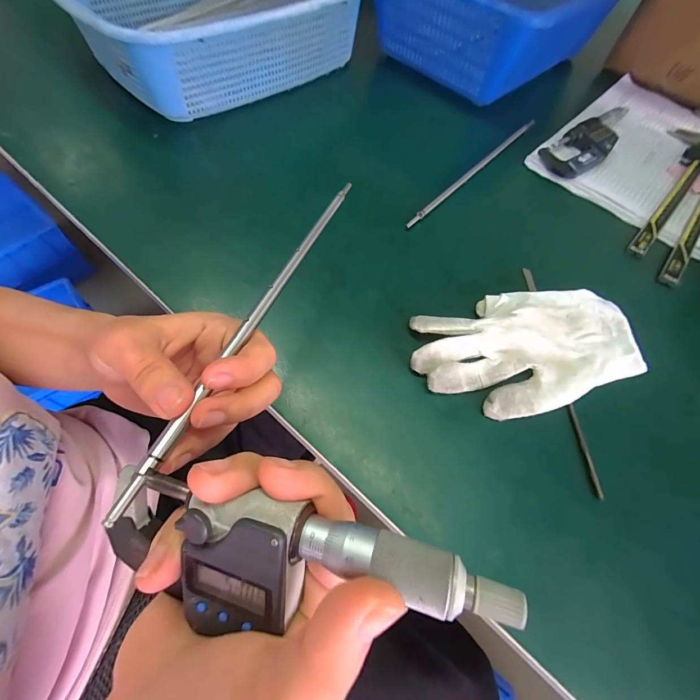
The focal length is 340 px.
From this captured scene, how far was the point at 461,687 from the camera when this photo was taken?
1.113ft

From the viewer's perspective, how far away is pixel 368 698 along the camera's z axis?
1.076 feet

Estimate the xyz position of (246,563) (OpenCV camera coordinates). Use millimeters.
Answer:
(-34, 71, 113)

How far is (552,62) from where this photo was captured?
0.499m

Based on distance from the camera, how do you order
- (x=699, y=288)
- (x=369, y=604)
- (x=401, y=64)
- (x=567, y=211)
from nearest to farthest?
1. (x=369, y=604)
2. (x=699, y=288)
3. (x=567, y=211)
4. (x=401, y=64)

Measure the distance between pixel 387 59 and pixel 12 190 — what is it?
1102 mm

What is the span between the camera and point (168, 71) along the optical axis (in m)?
0.326

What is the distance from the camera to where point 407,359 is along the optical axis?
0.884 ft

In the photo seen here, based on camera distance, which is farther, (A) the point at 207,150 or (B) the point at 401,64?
(B) the point at 401,64

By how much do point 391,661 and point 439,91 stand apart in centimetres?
68.7

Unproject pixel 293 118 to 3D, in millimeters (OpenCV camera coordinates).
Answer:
(-78, -320, 469)

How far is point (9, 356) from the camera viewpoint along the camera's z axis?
233 millimetres

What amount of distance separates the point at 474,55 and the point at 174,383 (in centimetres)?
49.6

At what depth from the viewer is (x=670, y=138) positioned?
44.1cm

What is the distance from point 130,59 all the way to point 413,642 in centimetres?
65.5

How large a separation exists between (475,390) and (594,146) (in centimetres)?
35.7

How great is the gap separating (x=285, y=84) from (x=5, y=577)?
1.725 feet

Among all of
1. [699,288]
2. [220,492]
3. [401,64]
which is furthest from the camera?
[401,64]

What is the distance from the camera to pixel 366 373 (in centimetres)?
26.8

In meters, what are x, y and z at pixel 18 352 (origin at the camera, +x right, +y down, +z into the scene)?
(-0.225, 0.002, 0.231)

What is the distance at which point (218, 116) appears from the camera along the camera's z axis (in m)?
0.399

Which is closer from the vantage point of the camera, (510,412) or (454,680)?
(510,412)

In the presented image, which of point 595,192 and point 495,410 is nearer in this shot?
point 495,410
